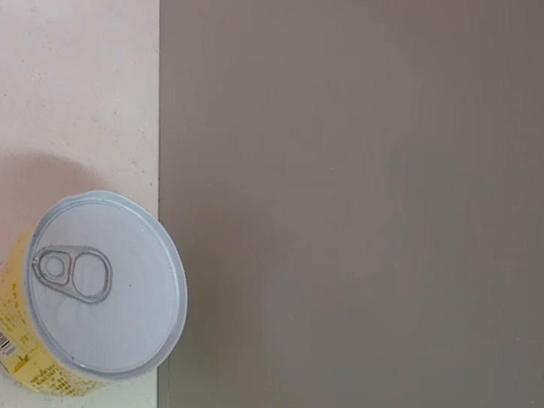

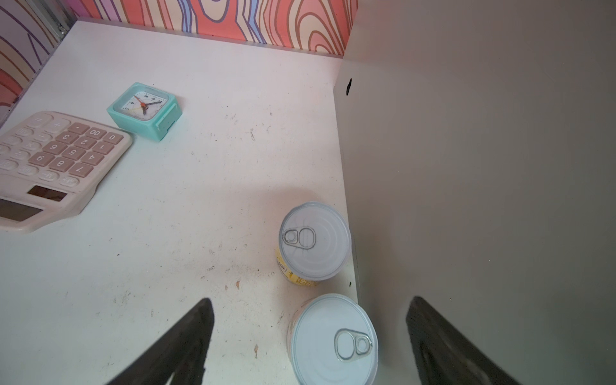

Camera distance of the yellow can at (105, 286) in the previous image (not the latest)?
19.5 cm

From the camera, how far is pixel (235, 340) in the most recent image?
22.0 cm

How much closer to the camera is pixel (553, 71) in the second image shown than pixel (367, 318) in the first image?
10.1 cm

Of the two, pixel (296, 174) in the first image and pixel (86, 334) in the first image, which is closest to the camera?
Pixel (86, 334) in the first image

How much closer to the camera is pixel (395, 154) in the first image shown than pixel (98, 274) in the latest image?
3.2 cm

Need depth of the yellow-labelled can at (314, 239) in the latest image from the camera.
21.6 cm

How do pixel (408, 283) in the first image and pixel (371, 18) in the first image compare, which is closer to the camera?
Pixel (408, 283) in the first image

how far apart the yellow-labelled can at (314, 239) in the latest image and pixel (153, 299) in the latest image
17.8 cm

